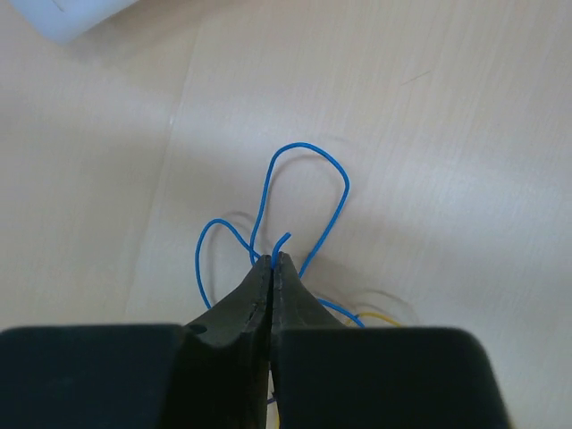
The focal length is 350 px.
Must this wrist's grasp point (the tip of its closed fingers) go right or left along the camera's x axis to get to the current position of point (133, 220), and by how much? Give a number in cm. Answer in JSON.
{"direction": "left", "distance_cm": 7.6}

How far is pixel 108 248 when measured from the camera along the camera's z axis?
0.619ft

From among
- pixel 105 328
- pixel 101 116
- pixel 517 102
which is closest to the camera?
pixel 105 328

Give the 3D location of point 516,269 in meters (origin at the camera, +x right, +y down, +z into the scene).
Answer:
(0.103, 0.024, 0.157)

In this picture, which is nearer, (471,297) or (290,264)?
(290,264)

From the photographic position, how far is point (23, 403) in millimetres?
30

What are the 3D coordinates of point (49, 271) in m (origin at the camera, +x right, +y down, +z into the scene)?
(-0.133, 0.030, 0.195)

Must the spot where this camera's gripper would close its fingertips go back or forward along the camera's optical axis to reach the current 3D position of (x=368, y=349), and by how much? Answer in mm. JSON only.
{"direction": "back", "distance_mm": 117}

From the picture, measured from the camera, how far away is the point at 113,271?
18.9cm

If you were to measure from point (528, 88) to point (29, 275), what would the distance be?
270mm

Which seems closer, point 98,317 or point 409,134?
point 409,134

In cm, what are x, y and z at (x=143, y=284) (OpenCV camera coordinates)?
(-7.7, 3.6, 18.7)

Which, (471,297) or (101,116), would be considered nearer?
(471,297)

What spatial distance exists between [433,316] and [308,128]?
0.106 metres

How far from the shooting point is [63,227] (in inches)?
7.56

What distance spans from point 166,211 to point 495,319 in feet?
0.546

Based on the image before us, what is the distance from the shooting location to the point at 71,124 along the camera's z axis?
187 mm

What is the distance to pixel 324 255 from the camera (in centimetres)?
17.0

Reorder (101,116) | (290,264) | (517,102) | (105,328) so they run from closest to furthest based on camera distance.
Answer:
(105,328)
(290,264)
(517,102)
(101,116)

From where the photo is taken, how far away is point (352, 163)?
6.50 inches

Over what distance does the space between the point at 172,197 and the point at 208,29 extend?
84 mm

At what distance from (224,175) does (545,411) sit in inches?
7.30

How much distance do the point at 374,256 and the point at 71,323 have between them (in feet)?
0.558

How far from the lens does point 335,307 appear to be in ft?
0.559

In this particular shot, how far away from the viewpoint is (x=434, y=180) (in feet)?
0.524

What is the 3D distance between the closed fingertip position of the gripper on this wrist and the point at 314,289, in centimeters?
3.4

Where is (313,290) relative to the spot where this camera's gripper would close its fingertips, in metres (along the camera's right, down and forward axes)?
(0.018, 0.016, 0.023)
